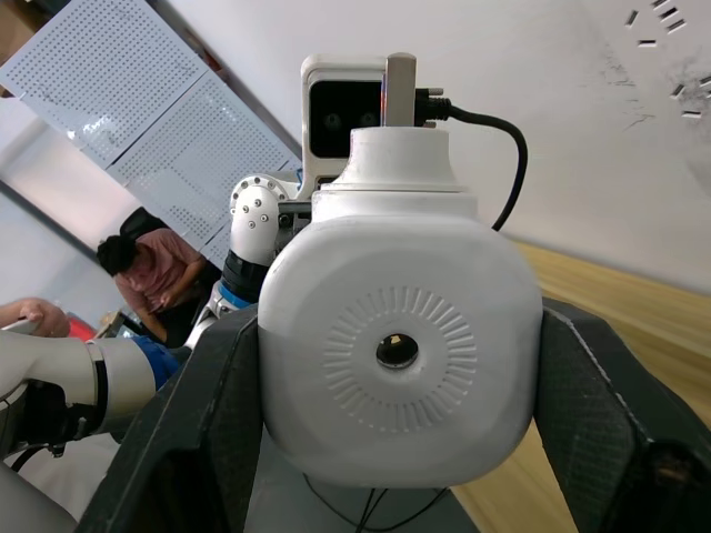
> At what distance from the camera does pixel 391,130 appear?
89 mm
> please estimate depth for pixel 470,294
81 mm
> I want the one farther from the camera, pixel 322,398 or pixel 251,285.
pixel 251,285
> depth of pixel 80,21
988 mm
